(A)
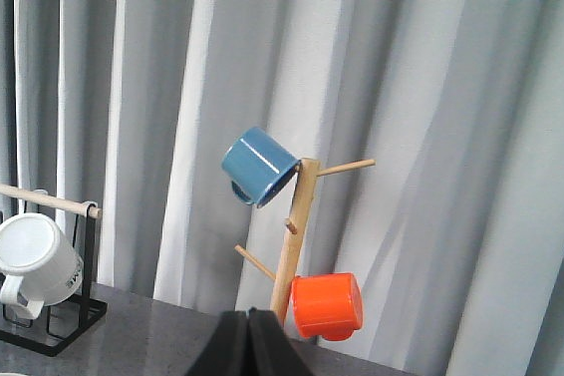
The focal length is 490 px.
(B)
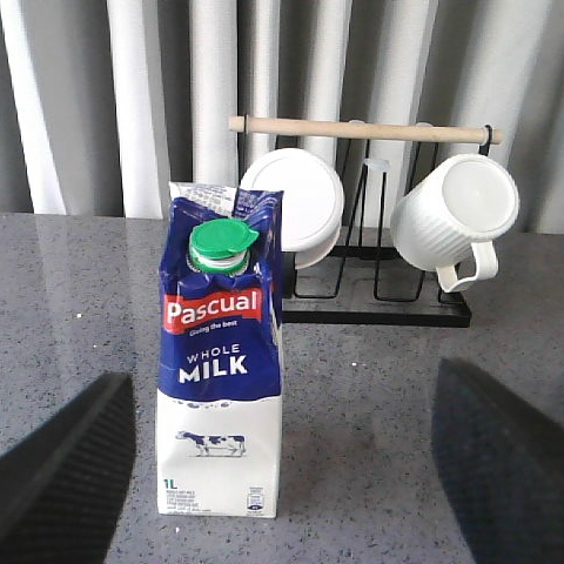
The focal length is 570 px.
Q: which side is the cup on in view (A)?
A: left
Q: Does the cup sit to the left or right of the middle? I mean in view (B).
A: right
